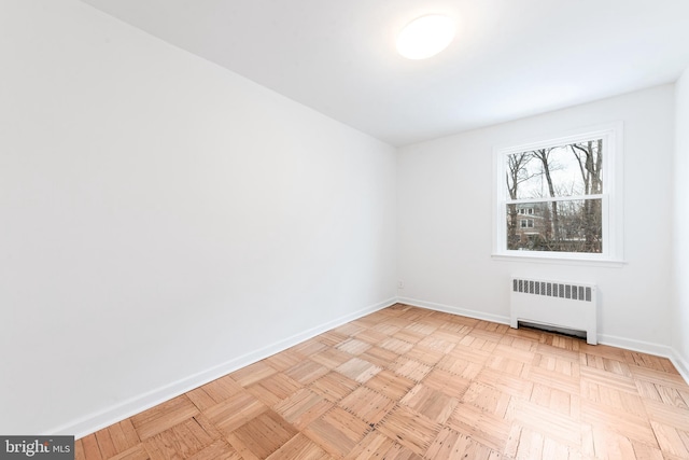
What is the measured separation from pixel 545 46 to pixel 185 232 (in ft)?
9.89

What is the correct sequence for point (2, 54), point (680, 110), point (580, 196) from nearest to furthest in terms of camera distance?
point (2, 54), point (680, 110), point (580, 196)

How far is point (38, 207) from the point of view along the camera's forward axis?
1484 mm

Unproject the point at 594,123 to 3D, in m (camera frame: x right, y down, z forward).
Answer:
(2.63, -1.12, 2.81)

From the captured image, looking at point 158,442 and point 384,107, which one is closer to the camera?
point 158,442

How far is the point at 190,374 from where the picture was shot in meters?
2.06

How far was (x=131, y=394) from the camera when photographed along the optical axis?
1.78 m

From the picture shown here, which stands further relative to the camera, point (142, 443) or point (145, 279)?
point (145, 279)

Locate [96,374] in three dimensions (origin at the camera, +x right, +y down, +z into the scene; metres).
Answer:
(-1.53, 0.89, 1.65)

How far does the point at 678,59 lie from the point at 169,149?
13.1 ft

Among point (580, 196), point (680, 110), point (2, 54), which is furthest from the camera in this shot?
point (580, 196)

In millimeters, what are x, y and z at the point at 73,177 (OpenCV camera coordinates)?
(-1604, -313, 1587)

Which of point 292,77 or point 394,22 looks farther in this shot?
point 292,77

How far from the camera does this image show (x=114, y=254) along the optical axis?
1729 mm

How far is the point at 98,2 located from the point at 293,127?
5.15 ft

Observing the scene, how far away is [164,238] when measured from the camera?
1.94 meters

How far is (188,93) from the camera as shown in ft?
6.77

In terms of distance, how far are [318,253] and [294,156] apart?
1109mm

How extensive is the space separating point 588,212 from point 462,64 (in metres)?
2.22

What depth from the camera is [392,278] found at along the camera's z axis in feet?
14.1

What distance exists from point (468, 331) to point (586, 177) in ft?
7.09

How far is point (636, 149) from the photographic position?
2.62 m

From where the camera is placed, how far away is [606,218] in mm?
2807
